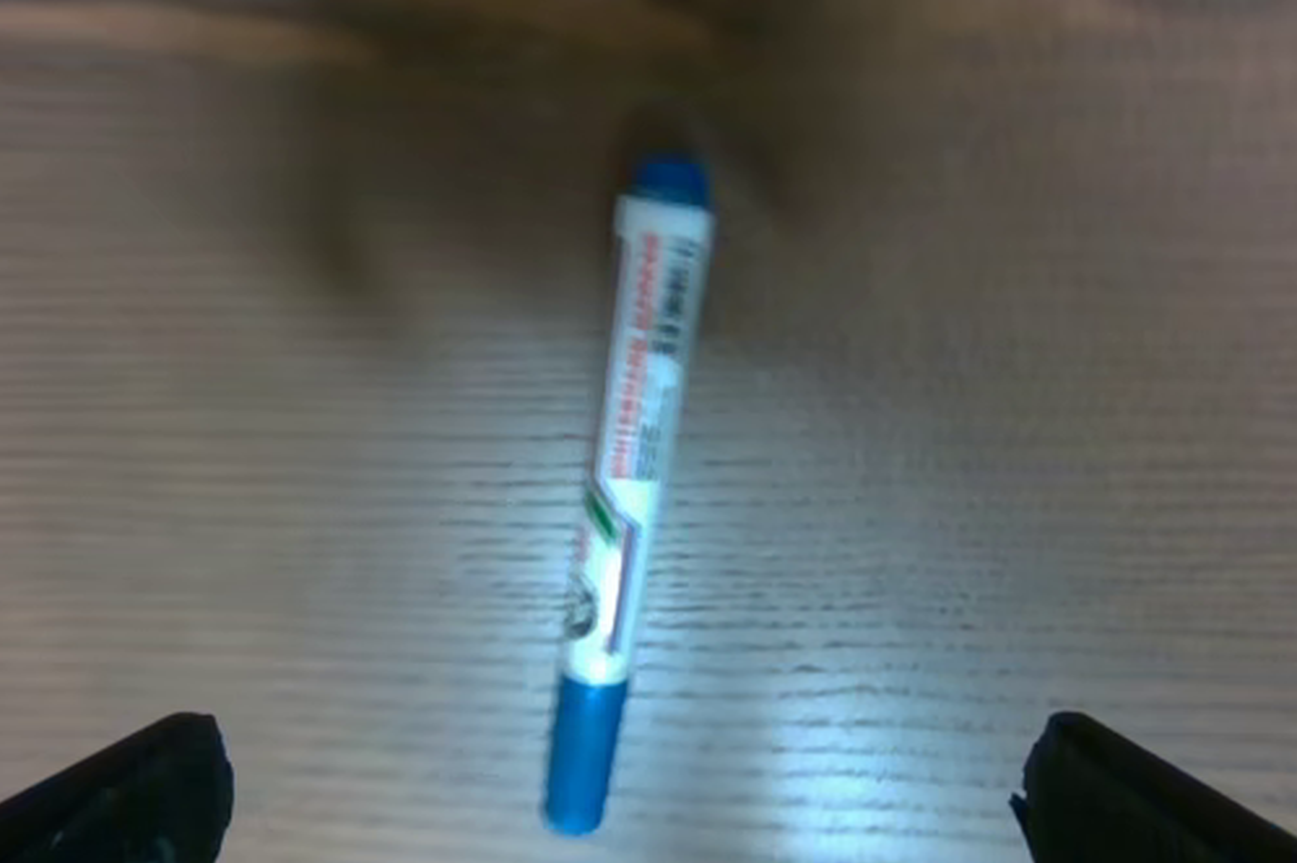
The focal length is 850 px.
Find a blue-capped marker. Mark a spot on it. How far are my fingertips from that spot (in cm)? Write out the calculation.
Where the fingertips would meet: pixel (603, 764), depth ≈ 9.5 cm
Blue-capped marker: pixel (666, 222), depth ≈ 14.3 cm
Ahead = object depth − fingertip depth = 14.3 − 9.5 = 4.8 cm
Right of the fingertips ≈ 1.0 cm
Down from the fingertips ≈ -7.5 cm
Distance = √(ahead² + right² + down²) = √(4.8² + 1.0² + (-7.5)²) = 9.0 cm
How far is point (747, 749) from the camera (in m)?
0.190
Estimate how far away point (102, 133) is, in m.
0.158
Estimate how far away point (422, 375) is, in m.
0.169
